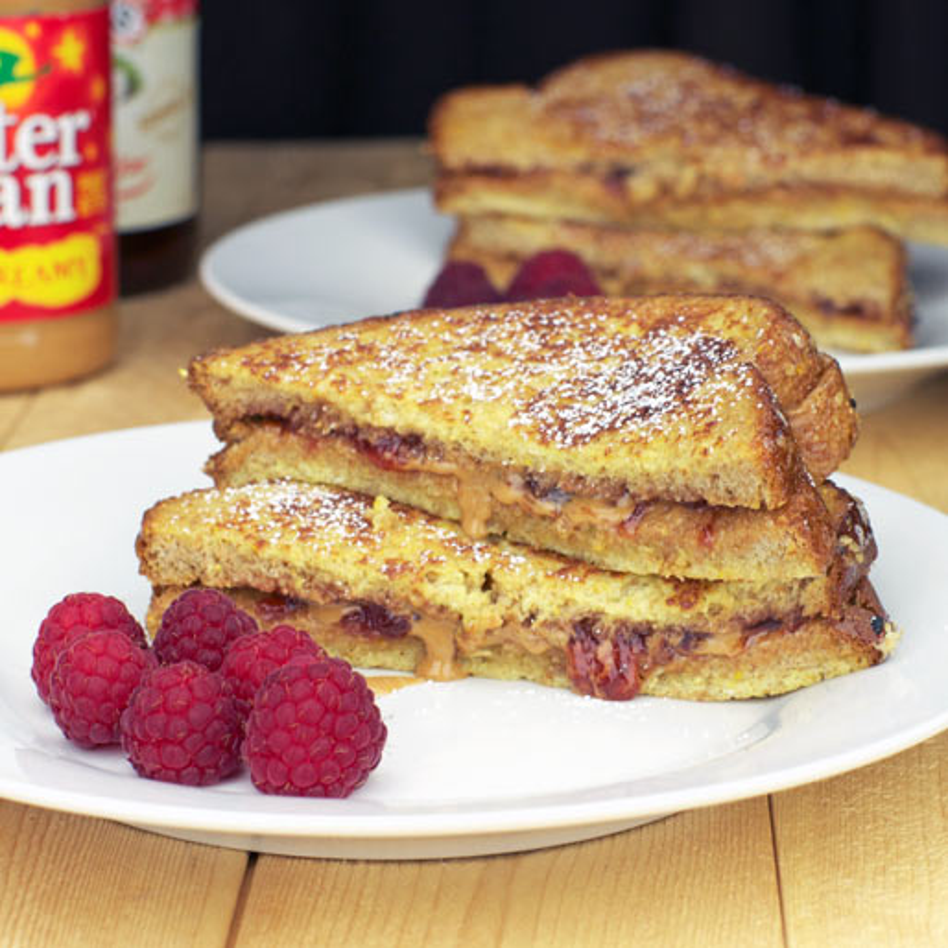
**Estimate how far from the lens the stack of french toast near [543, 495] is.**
Maybe 50.0 cm.

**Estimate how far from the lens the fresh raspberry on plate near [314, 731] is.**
Maybe 43.2 cm.

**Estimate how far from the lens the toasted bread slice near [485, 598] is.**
Maybe 49.8 cm.

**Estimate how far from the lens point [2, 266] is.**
Maybe 63.2 cm.

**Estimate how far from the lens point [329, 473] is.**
Maybe 52.7 cm.

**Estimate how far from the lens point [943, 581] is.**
Maybe 50.6 cm.

